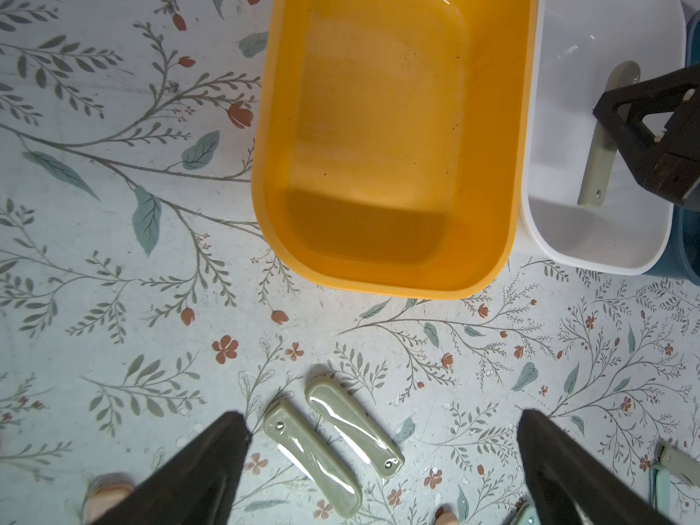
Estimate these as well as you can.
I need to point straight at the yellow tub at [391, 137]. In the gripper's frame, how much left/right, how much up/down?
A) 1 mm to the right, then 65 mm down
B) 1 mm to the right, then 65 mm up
B)
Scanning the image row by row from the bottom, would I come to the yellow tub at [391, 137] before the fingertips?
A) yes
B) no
B)
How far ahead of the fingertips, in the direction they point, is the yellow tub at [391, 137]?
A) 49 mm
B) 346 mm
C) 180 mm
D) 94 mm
C)
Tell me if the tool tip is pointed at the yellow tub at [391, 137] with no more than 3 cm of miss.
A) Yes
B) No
B)
